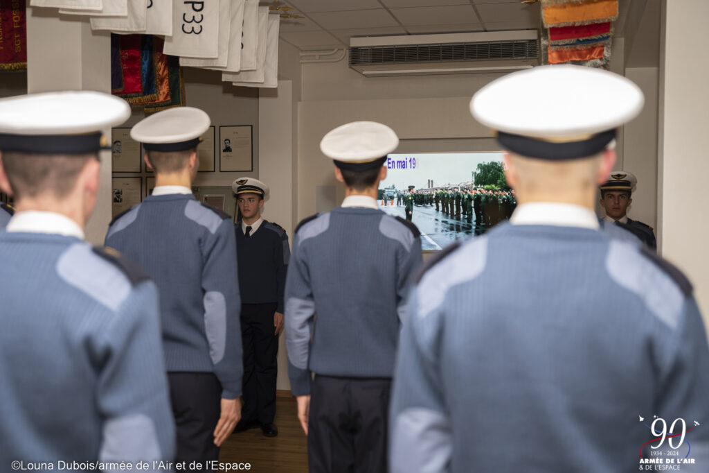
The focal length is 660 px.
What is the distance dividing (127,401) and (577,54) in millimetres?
2890

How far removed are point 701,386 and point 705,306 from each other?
5.99 feet

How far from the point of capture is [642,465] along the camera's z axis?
126cm

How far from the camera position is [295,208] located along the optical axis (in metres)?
6.56

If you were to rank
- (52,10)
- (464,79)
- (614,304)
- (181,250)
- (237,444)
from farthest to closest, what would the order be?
(464,79), (237,444), (52,10), (181,250), (614,304)

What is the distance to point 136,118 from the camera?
7.13 metres

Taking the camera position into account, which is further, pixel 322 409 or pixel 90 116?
pixel 322 409

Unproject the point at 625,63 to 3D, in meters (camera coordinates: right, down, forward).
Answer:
(2.51, -1.60, 6.09)

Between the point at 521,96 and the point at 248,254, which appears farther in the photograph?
the point at 248,254

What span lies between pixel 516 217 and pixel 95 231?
2782 millimetres

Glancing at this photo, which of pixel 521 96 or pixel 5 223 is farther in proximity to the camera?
pixel 5 223

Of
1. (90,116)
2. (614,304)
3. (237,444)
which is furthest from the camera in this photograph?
(237,444)

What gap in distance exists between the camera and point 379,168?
2.77 metres

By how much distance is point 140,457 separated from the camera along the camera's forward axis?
1.27 m

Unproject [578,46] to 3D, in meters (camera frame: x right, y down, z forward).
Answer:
(1.13, -0.95, 3.32)

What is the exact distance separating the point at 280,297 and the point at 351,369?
2.92 meters

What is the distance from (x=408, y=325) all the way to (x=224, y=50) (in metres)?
3.16

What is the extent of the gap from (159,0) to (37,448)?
8.91ft

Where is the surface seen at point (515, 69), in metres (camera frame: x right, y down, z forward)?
(1.57, -1.63, 6.43)

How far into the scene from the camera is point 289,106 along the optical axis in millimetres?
6438

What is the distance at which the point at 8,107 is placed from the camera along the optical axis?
1354 millimetres

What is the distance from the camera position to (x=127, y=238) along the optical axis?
2.58 metres

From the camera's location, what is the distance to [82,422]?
128cm
